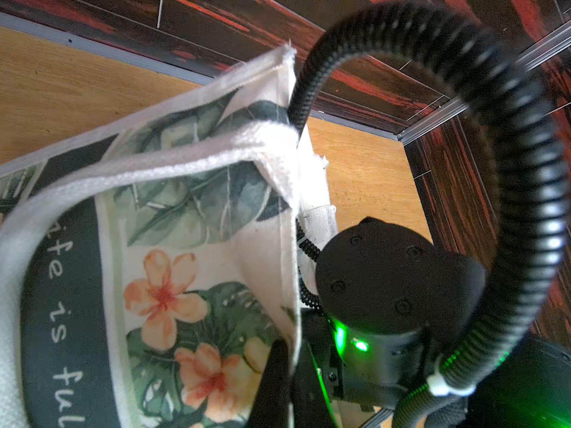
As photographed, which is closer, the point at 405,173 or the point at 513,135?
the point at 513,135

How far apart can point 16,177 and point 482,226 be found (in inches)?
35.22

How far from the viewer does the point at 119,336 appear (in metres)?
0.113

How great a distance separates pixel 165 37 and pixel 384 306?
0.446m

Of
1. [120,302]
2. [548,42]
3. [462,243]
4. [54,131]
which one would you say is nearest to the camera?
[120,302]

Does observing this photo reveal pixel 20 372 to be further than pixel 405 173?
No

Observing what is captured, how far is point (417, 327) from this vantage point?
93 millimetres

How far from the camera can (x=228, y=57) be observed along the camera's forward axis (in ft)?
1.358

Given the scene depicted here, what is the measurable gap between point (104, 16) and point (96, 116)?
129 millimetres

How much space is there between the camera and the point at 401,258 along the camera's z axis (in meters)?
0.113

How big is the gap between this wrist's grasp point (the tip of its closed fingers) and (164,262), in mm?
64

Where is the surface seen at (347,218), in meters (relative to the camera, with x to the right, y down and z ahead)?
(0.139, 0.010, 0.541)

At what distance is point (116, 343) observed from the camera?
113mm

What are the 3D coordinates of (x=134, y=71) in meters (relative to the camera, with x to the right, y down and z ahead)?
(-0.225, -0.199, 0.357)

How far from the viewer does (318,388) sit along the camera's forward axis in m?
0.069

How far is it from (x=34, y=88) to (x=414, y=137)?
887 millimetres

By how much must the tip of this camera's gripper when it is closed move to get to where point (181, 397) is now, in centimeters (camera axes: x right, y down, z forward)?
(-4.3, 2.1, 0.4)

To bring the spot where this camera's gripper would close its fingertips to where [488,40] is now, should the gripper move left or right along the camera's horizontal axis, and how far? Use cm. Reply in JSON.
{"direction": "right", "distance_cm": 4.0}

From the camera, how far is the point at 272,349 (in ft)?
0.287

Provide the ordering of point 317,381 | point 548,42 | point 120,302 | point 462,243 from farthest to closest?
1. point 462,243
2. point 548,42
3. point 120,302
4. point 317,381

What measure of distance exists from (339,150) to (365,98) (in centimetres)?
14.1

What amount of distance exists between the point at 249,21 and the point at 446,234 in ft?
2.418

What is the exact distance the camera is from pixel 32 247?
133 mm

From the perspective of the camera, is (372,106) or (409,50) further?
(372,106)

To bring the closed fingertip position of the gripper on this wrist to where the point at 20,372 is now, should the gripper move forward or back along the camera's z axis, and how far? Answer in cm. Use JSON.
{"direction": "forward", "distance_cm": 3.1}

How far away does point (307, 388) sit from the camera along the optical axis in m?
0.069

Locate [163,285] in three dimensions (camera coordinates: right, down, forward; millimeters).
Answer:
(-56, 31, 109)
